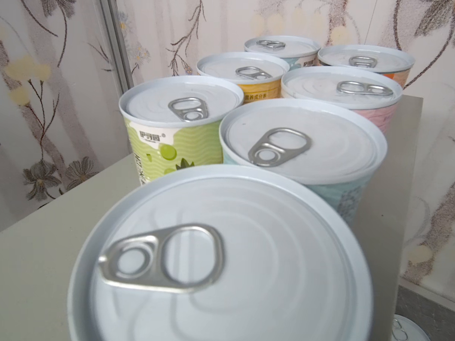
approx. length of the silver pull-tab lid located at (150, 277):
1.3 inches
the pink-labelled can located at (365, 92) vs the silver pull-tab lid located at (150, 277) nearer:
the silver pull-tab lid
